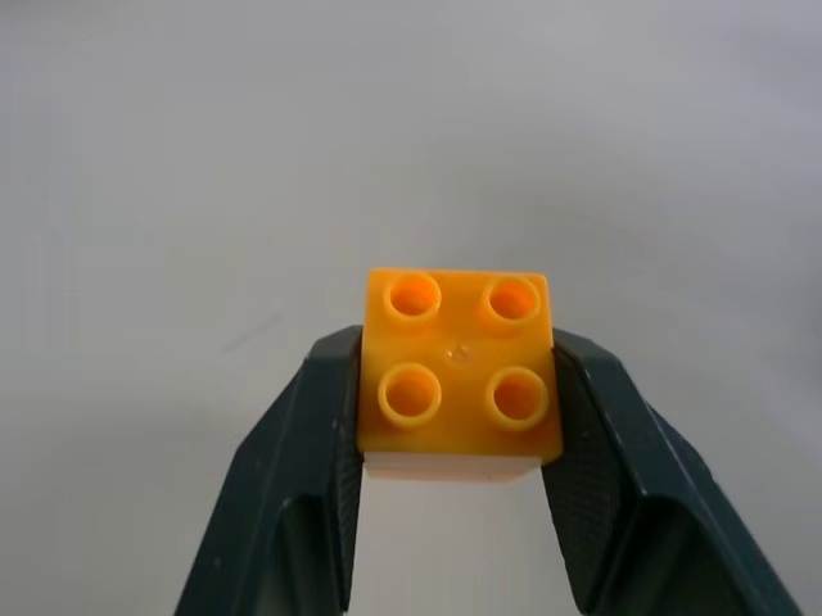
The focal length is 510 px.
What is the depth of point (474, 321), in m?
0.09
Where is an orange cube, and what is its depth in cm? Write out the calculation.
Pixel: (460, 371)
Edge pixels: (361, 372), (555, 377)
Size in pixels = √((555 - 361)² + (377 - 372)²) = 194 px
Actual size ≈ 3.2 cm
Distance from the camera = focal length × actual size / size in pixels = 510 × 3.2 / 194 = 8.4 cm
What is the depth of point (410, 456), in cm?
8.0
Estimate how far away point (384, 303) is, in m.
0.09
